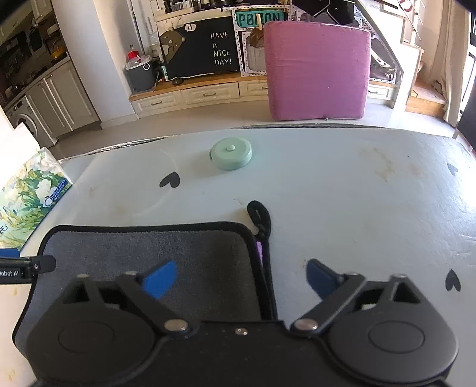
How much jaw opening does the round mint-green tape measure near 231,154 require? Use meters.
0.05 meters
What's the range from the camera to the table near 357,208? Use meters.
0.21 meters
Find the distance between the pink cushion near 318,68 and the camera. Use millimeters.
1189 millimeters
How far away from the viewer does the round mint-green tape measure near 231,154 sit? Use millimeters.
257 millimeters
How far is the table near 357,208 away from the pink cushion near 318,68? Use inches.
55 inches
